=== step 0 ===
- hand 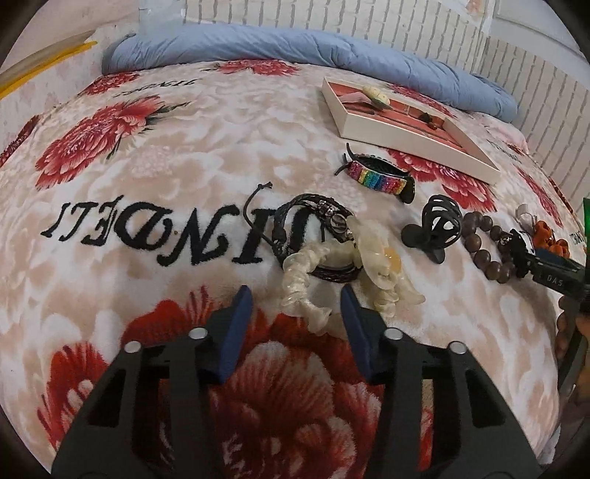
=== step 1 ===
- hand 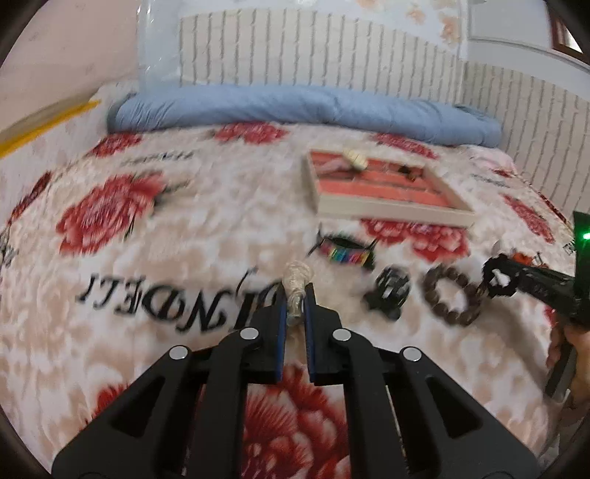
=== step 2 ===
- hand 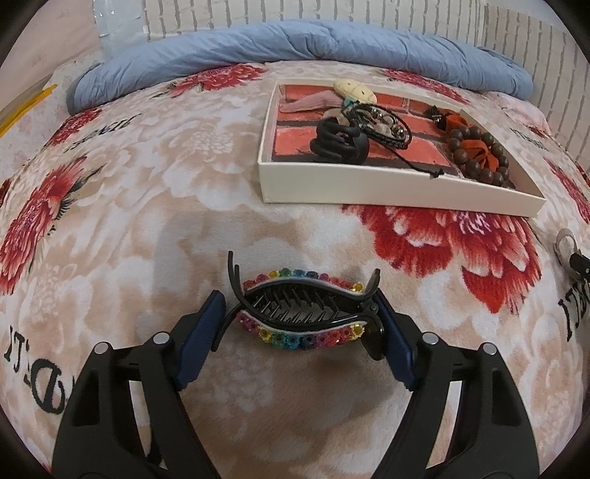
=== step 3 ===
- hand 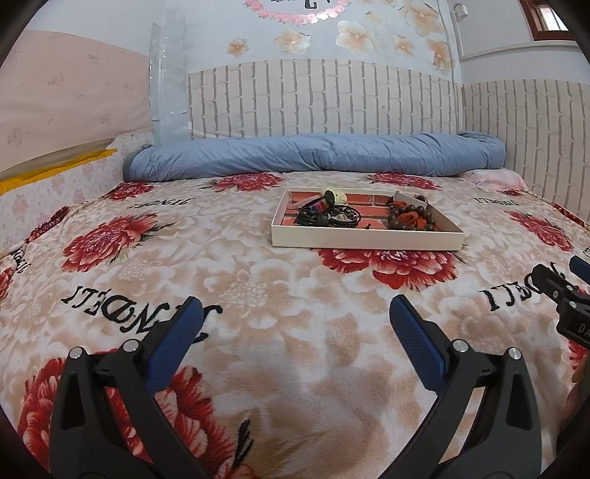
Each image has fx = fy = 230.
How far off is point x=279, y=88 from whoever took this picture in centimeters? 111.9 cm.
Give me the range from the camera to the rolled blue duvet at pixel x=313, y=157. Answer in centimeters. 88.2 cm.
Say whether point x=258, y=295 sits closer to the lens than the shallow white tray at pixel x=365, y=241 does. Yes.
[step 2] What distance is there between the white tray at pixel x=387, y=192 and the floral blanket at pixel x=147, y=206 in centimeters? 19.0 cm.
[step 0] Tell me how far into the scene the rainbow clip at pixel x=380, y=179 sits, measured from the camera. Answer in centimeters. 20.5 cm.
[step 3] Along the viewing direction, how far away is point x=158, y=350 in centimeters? 6.3 cm.
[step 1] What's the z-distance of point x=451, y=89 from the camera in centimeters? 105.6 cm.
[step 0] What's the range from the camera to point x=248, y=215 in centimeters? 16.6 cm.
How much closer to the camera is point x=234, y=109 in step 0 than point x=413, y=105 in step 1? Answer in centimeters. 58.2 cm.
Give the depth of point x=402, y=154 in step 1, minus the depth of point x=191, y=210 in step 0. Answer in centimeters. 48.6 cm.
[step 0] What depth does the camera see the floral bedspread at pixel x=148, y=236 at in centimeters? 14.0 cm.
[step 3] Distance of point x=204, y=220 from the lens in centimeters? 45.7 cm.
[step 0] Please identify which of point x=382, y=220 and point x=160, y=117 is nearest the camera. Point x=382, y=220.
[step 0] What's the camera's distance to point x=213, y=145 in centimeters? 21.9 cm.
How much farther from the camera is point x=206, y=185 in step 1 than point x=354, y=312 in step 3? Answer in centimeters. 16.8 cm.
